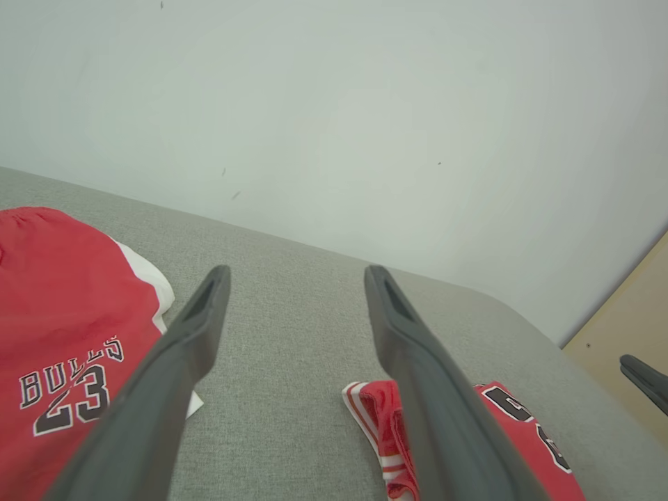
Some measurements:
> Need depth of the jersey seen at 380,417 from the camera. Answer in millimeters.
239
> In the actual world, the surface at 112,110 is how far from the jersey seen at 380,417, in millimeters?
545
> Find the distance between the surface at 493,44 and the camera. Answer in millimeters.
637
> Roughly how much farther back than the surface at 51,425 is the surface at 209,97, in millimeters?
374
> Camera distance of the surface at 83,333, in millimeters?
191
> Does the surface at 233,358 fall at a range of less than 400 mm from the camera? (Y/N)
Y.
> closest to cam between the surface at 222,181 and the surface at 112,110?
surface at 112,110
